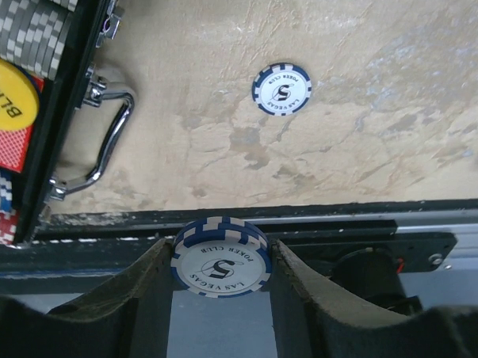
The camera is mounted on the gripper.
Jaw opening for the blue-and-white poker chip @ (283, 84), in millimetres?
Looks like 42 millimetres.

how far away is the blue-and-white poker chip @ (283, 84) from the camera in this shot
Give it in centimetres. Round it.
Somewhere near 24 centimetres.

